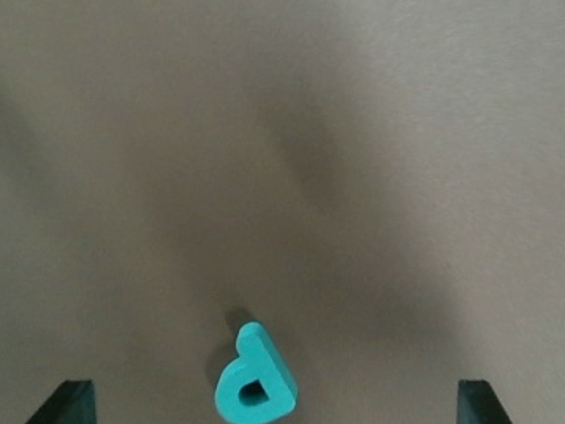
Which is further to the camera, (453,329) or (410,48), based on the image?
(453,329)

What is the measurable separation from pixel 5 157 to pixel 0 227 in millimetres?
24

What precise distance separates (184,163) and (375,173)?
6.1cm

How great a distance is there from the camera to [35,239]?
0.208 metres

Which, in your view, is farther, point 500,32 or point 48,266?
point 48,266

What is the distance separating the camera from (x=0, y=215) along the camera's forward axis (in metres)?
0.207

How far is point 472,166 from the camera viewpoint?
0.629 feet

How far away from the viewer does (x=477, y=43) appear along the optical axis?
0.596ft

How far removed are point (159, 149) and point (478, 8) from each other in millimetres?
109

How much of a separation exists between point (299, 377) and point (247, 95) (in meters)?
0.097

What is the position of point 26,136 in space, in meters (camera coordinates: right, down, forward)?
(-0.082, -0.024, 0.199)

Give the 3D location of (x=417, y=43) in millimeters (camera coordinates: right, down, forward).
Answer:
(41, -52, 183)

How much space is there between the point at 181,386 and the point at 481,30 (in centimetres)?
15.5

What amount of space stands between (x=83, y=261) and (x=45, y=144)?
0.040 metres

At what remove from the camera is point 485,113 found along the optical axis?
7.36 inches

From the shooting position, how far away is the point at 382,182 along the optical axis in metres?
0.195

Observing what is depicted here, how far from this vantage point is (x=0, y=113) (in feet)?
0.649

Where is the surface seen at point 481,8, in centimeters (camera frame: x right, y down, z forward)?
(6.1, -6.2, 17.9)

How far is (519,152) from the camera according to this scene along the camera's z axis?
0.621 feet

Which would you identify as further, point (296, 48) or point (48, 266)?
point (48, 266)

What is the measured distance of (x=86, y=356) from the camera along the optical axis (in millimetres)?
218
